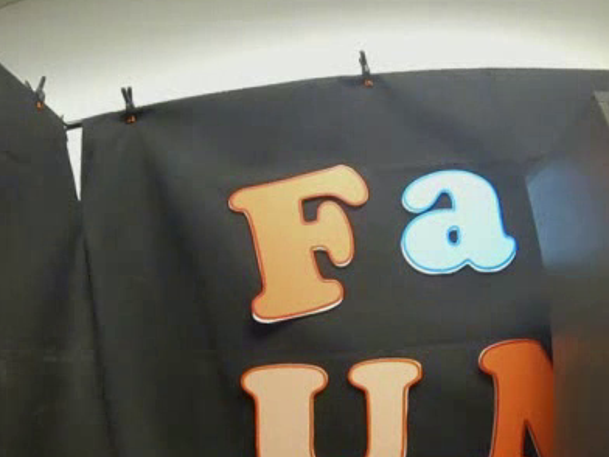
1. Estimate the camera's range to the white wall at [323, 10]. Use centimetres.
around 196 centimetres
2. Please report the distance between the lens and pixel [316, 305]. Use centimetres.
around 98 centimetres
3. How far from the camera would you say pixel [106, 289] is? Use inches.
around 39 inches
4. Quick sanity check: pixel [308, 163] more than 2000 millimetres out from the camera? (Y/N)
N
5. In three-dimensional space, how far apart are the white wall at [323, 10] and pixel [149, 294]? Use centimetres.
around 161 centimetres
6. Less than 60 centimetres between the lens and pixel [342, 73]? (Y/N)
N
